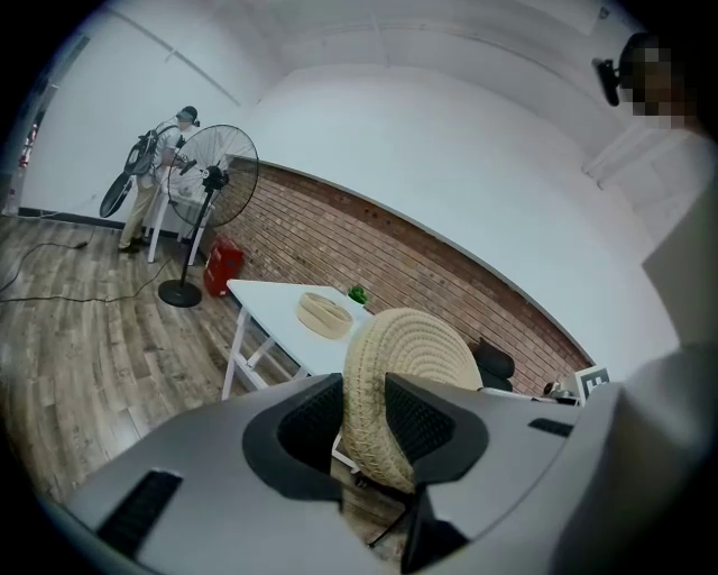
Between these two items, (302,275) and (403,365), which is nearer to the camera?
(403,365)

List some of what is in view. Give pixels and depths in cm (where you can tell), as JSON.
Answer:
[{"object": "weave", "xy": [412, 343], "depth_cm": 14.1}, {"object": "standing fan", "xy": [210, 185]}, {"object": "box", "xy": [325, 316], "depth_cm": 54.1}]

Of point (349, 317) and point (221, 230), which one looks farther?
point (221, 230)

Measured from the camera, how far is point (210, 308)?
1245mm

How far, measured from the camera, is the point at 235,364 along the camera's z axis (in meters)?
0.556

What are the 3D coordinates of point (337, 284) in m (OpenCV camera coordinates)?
(-0.179, -0.031, 1.258)

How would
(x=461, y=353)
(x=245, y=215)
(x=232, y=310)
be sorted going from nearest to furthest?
(x=461, y=353)
(x=232, y=310)
(x=245, y=215)

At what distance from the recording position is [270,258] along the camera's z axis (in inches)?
56.50

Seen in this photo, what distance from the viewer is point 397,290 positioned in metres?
1.141

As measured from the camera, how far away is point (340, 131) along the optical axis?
1.125m

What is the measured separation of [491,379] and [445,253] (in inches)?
33.22

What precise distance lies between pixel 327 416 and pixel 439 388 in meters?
0.068

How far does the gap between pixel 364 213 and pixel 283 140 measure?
48.60 inches

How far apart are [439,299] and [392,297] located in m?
0.317

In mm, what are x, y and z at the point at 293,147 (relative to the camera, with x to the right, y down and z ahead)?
(-633, -1326, 1253)

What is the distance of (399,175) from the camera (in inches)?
39.45

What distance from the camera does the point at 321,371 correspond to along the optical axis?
402 millimetres

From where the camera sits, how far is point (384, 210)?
116.2 cm
